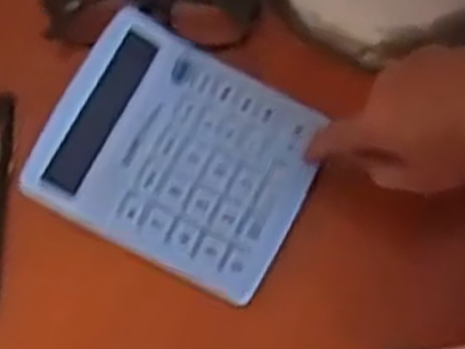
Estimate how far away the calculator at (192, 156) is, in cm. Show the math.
Endpoints: (63, 92), (294, 224)
True size ≈ 15.3 cm
Size in the image = sqrt((294 - 63)^2 + (224 - 92)^2) = 266 px
Focal length ≈ 1030 px
Depth = focal length * true size / size in the image = 1030 * 15.3 / 266 = 59.2 cm
